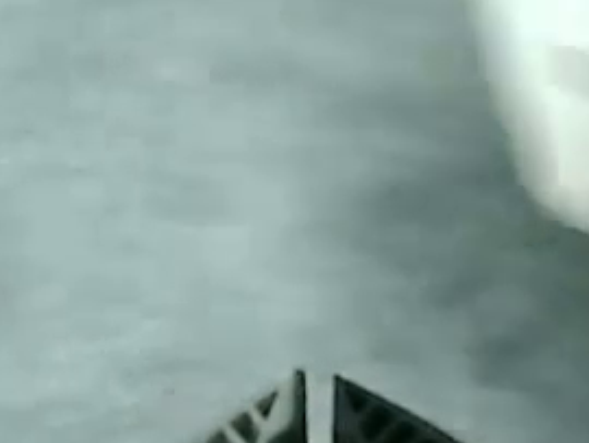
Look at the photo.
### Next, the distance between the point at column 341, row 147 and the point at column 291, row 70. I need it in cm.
1.5

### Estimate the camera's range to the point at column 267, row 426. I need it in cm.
11.7

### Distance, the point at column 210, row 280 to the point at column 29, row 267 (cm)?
3.3

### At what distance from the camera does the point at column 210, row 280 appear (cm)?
16.6

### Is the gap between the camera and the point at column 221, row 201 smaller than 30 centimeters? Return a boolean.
True

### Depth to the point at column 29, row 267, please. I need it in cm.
17.7

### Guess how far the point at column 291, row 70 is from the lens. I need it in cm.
16.3

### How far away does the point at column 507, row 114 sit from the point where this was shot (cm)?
15.1

